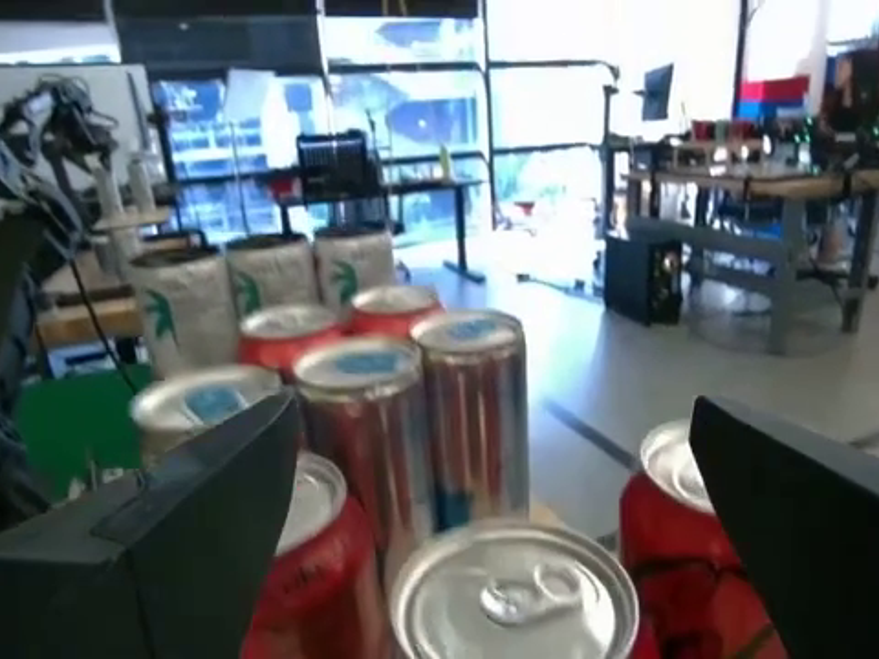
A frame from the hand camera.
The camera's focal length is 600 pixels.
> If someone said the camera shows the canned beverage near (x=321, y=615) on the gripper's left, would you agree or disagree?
agree
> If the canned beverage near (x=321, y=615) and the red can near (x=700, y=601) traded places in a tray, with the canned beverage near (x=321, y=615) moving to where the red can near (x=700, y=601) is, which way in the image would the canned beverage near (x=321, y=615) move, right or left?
right
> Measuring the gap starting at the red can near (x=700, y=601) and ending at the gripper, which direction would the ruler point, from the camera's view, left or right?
left
